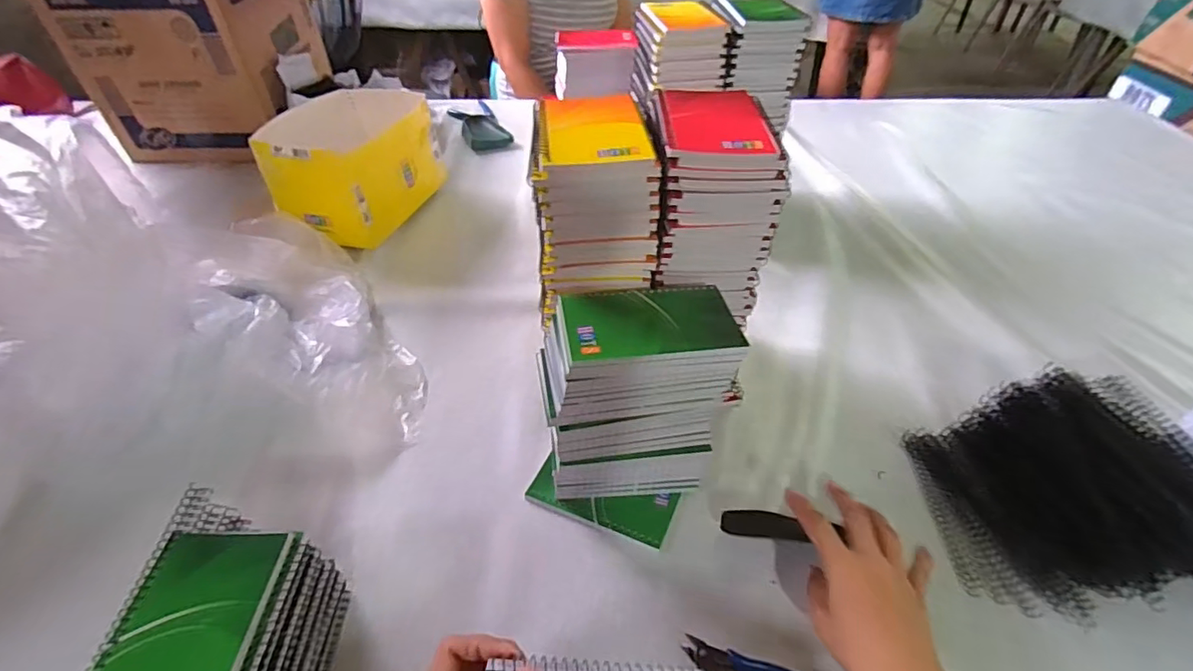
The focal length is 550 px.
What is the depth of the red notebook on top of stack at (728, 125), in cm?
44.5
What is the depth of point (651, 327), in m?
0.413
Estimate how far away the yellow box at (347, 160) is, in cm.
81.3
